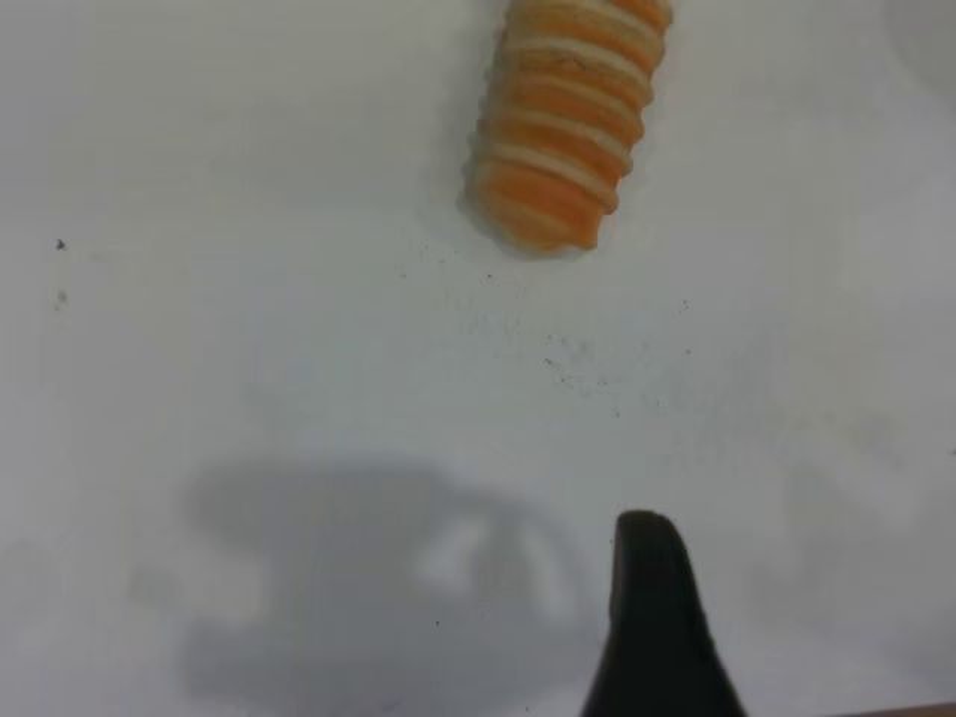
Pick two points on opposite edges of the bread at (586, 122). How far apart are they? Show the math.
True size ≈ 5.5 cm
Edges: (486, 97), (641, 137)
Apparent size = √((641 − 486)² + (137 − 97)²) = 160 px
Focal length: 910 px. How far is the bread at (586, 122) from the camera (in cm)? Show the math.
Distance = focal length × true size ÷ apparent size = 910 × 5.5 ÷ 160 = 31.3 cm
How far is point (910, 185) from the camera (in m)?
0.381
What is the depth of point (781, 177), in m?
0.375
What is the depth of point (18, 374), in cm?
31.8
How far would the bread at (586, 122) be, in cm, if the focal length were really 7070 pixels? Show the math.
Distance = focal length × true size ÷ apparent size = 7070 × 5.5 ÷ 160 = 243.0 cm
